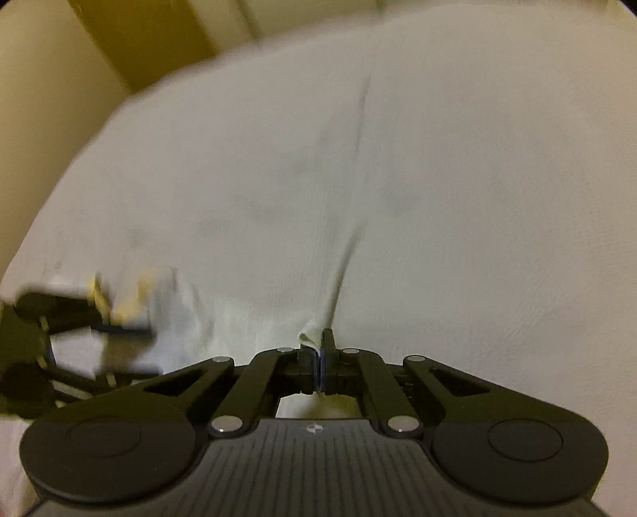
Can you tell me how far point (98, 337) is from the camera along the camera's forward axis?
0.857ft

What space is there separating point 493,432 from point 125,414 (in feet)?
0.27

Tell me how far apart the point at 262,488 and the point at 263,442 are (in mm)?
13

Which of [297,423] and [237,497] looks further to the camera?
[297,423]

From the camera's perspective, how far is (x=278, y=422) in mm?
59

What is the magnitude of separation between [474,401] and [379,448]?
1.10 inches

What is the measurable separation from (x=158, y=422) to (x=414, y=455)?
5.4cm

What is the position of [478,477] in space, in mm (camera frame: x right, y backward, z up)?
(30, -37, -39)

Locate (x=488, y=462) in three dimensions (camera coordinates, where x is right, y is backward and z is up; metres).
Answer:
(0.033, -0.040, -0.038)

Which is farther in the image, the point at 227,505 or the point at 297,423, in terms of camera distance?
the point at 297,423

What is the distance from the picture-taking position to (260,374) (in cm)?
8.0

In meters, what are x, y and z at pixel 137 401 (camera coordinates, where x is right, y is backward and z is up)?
(-0.044, -0.057, -0.034)

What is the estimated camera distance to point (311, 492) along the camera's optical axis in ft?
0.13

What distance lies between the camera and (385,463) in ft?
0.15

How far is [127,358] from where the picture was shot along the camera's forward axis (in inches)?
9.21

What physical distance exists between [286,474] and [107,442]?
0.124 ft

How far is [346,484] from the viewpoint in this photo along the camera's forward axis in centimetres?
4.1

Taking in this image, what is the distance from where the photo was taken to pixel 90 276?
32.3cm

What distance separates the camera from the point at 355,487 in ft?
0.13
